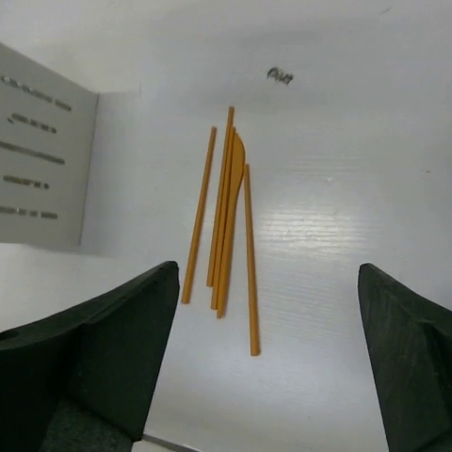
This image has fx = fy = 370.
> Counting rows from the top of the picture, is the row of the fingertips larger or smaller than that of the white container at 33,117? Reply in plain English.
The row number is larger for the fingertips.
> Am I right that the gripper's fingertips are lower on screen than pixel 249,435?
No.
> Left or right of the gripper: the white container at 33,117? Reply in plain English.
Going by the photo, left.
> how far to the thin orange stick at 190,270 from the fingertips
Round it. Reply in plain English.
25 cm in a straight line.
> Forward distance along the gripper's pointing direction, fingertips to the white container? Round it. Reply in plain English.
Still 25 cm.
